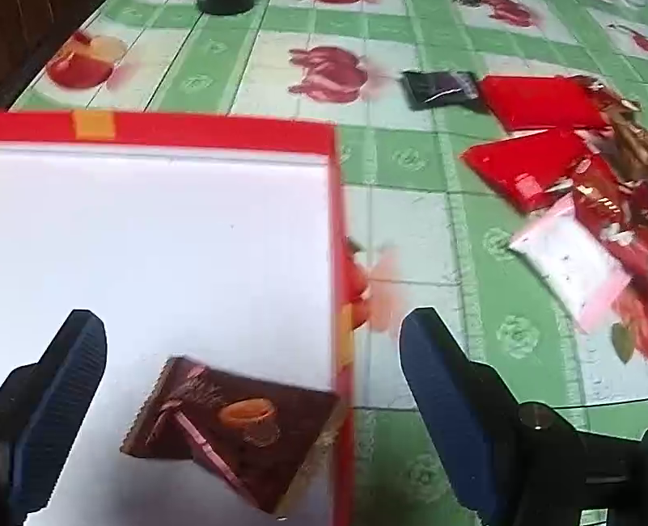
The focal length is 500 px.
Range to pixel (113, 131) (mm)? 256 mm
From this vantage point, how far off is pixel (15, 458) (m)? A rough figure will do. 0.06 m
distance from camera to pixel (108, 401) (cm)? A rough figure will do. 18 cm
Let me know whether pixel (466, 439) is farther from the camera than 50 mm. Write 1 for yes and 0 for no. 1
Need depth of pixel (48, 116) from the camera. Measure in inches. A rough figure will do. 10 in
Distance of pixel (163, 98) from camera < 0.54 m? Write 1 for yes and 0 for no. 1
